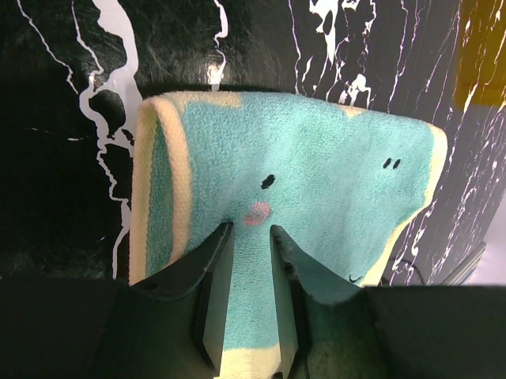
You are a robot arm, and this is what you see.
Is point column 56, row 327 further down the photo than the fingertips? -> Yes
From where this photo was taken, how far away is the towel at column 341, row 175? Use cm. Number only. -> 18.8
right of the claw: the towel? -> Yes
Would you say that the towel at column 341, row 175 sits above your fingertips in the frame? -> Yes
